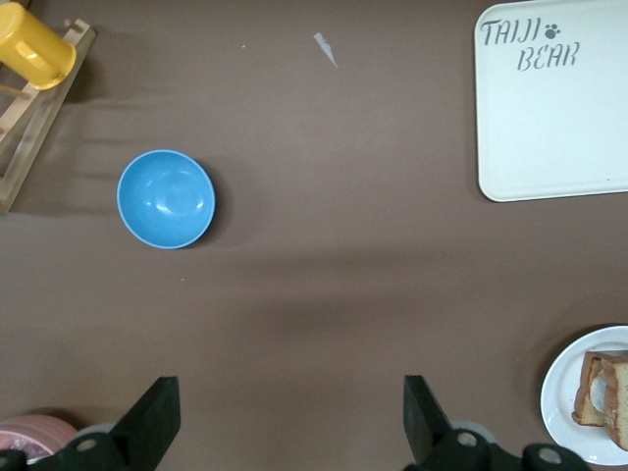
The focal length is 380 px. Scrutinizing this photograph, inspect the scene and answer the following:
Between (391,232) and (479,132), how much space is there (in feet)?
0.61

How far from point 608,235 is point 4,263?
0.91 metres

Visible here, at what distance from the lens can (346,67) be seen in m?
0.53

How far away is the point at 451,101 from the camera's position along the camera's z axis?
1.738ft

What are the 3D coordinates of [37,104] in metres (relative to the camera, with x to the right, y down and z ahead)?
(-0.377, -0.183, 0.508)

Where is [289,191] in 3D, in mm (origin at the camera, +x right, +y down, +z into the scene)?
(-40, -70, 555)

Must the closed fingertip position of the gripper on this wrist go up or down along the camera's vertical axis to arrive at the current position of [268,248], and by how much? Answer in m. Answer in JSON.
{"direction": "up", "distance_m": 0.049}

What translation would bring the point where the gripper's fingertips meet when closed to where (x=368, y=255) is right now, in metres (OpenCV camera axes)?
(0.086, -0.039, 0.400)

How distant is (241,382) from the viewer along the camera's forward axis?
599 mm

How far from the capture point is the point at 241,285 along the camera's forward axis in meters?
0.58

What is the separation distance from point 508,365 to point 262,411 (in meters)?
0.39

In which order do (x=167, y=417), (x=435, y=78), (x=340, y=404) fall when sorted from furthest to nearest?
(x=340, y=404) > (x=435, y=78) > (x=167, y=417)

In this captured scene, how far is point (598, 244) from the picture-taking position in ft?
1.80

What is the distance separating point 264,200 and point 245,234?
5.7 centimetres

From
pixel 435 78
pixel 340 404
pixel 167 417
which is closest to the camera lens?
pixel 167 417

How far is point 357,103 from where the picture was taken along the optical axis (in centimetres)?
53.5

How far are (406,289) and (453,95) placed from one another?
28.5cm

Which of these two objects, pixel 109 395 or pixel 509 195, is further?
pixel 109 395

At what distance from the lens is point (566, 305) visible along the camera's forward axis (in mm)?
564

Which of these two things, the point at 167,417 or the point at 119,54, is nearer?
the point at 167,417

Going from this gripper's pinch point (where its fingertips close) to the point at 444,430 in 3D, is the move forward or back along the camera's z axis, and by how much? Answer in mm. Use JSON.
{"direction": "back", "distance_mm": 52}

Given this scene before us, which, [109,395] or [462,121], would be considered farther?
[109,395]

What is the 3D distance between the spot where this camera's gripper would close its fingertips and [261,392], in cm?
47.8

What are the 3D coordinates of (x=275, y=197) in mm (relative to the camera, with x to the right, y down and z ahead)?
(-62, -62, 557)

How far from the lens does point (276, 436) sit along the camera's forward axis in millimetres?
610

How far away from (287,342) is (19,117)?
0.48 metres

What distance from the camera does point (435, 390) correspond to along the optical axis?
58.9cm
